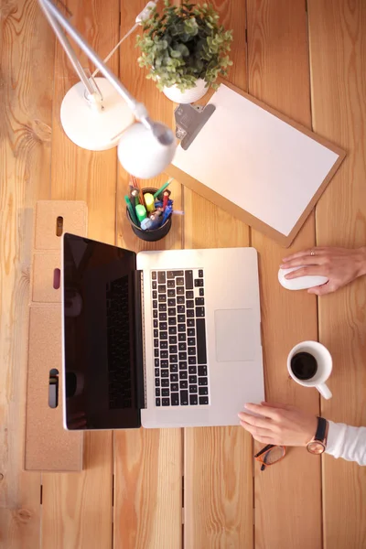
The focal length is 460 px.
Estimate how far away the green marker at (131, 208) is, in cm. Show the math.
Edges: (126, 195), (135, 225)
Actual size across the line of sight ≈ 7.2 cm
Size in pixels = √((135 − 126)² + (225 − 195)²) = 31 px
Depth = focal length × actual size / size in pixels = 460 × 7.2 / 31 = 106.8 cm
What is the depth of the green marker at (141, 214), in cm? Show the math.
Edges: (138, 204), (143, 220)
Actual size across the line of sight ≈ 3.7 cm
Size in pixels = √((143 − 138)² + (220 − 204)²) = 17 px
Depth = focal length × actual size / size in pixels = 460 × 3.7 / 17 = 100.1 cm
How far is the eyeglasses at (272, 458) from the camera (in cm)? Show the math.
Edges: (259, 463), (285, 447)
Actual size across the line of sight ≈ 7.0 cm
Size in pixels = √((285 − 259)² + (463 − 447)²) = 31 px
Depth = focal length × actual size / size in pixels = 460 × 7.0 / 31 = 103.9 cm
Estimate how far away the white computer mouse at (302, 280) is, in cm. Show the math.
Edges: (278, 279), (327, 279)
Actual size across the line of sight ≈ 11.4 cm
Size in pixels = 327 − 278 = 49 px
Depth = focal length × actual size / size in pixels = 460 × 11.4 / 49 = 107.0 cm
